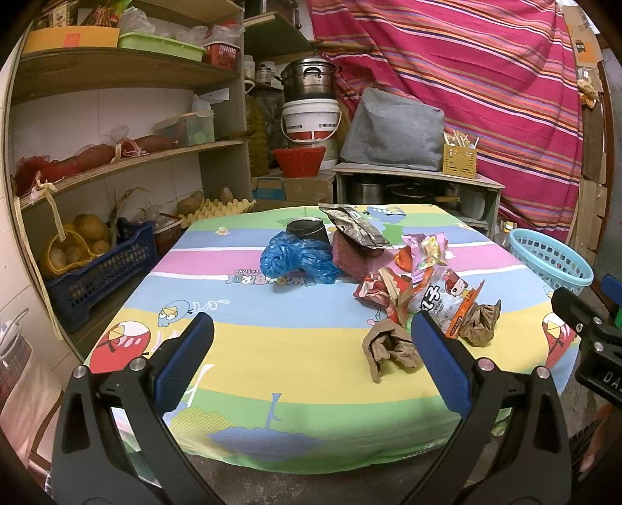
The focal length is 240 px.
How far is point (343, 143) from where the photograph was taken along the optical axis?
1187mm

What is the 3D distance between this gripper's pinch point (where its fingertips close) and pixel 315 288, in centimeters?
20.3

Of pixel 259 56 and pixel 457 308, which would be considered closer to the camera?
pixel 457 308

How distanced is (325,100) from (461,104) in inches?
29.03

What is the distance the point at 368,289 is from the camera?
279 mm

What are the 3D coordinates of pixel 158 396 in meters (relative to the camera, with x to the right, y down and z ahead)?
(-0.050, 0.049, 0.055)

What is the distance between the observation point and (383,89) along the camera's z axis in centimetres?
103.6

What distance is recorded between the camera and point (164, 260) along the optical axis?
1.410 ft

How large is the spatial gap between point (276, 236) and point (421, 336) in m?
0.264

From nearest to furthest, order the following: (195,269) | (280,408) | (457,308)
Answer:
1. (280,408)
2. (457,308)
3. (195,269)

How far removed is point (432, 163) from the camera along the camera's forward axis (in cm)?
90.5

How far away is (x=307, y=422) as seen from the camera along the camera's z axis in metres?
0.156

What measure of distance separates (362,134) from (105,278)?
3.768ft

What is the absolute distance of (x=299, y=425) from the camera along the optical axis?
15.3 cm

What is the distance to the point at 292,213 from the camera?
24.35 inches

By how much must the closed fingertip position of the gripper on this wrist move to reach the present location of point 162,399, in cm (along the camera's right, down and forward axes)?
(-4.9, 1.6, -7.4)

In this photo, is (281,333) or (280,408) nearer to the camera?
(280,408)

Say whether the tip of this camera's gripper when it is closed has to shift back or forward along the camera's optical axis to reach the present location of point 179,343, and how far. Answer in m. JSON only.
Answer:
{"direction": "back", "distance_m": 0.052}

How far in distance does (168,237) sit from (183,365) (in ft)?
2.160

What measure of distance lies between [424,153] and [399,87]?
1.568ft

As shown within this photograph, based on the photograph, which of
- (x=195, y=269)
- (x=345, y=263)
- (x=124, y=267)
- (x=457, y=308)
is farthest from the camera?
(x=124, y=267)

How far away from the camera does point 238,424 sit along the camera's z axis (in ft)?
0.499

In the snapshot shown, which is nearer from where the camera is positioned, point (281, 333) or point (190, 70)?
point (281, 333)

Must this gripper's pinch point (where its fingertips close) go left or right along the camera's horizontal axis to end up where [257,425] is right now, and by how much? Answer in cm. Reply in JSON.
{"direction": "left", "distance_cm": 4.3}

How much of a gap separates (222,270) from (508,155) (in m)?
1.487

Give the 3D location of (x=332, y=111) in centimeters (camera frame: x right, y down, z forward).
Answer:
(11.0, -67.6, 105.7)

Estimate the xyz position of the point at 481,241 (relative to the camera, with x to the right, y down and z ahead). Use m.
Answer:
(0.368, -0.013, 0.425)
